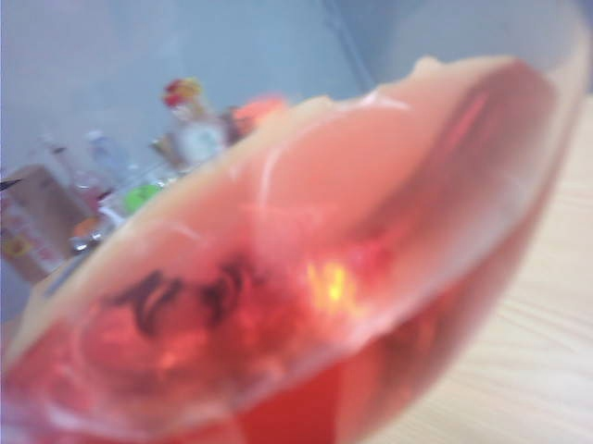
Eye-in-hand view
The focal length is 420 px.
point (484,418) distance from lens: 26.7 centimeters
point (488,428) depth (from camera): 26.0 centimeters
nearer to lens (point (564,250) / point (554,391)): point (554,391)
point (481,429) distance from viewpoint: 26.2 centimeters
point (500,296) range from camera: 34.2 centimeters
